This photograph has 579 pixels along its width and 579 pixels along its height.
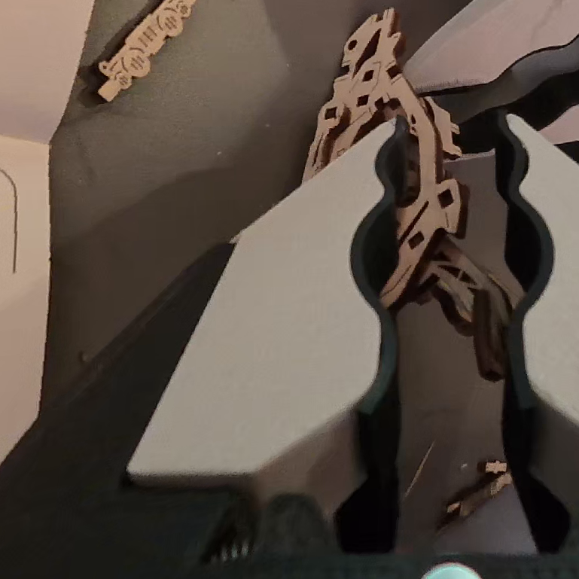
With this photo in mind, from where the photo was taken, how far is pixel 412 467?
21.2cm

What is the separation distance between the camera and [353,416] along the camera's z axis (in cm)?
7.2

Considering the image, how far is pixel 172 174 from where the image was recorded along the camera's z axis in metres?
0.14

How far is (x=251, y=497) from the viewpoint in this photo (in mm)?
70

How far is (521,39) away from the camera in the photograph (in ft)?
0.47

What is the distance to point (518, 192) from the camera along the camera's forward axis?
9.7 cm

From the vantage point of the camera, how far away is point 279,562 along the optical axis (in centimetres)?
5.9

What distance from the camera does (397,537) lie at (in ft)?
0.69

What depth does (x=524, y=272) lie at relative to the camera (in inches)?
3.88
